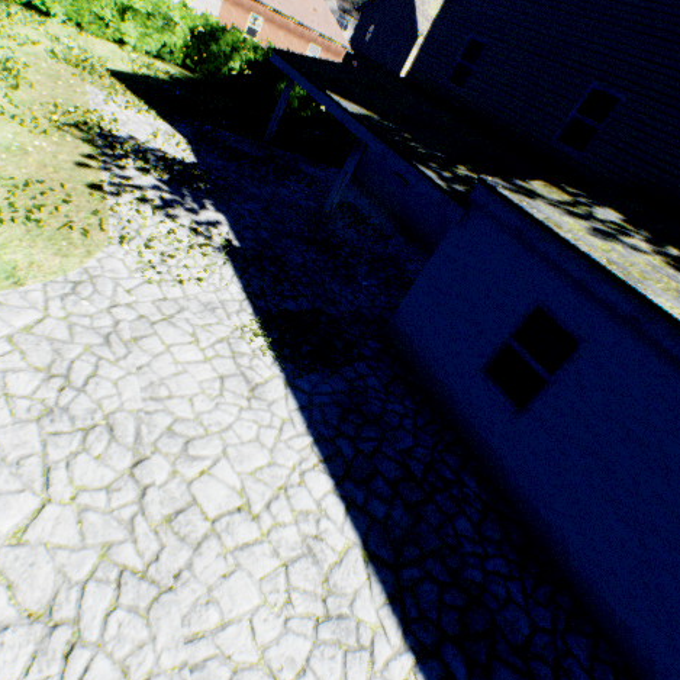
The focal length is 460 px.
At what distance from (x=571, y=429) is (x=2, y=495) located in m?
6.45

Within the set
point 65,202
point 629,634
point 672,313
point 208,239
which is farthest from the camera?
point 208,239

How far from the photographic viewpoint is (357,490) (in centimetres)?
598

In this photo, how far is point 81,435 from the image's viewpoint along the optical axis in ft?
15.7

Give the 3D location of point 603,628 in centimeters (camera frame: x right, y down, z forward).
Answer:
(321, 347, 615)

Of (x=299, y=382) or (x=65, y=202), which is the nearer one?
(x=299, y=382)

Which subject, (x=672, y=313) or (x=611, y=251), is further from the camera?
(x=611, y=251)

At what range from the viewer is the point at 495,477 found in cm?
737

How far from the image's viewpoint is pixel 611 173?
1074cm

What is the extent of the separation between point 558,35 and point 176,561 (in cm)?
1452

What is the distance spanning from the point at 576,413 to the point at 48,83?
13.9m

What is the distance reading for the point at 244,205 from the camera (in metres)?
11.0

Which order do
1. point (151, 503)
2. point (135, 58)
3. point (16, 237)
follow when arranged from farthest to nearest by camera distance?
point (135, 58) > point (16, 237) > point (151, 503)

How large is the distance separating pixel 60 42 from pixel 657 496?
752 inches

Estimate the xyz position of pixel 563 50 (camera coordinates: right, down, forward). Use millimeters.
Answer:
(5902, -7701, 11639)

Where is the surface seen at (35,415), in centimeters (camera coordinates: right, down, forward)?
(-307, 73, 471)

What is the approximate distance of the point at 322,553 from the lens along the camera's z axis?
16.8 feet

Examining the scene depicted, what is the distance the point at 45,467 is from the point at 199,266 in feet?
14.6

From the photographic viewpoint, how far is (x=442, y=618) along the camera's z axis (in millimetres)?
5250

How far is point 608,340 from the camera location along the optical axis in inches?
240

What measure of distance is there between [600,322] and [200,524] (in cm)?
539

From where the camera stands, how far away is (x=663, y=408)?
221 inches

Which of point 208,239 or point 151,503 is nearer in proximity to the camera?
point 151,503
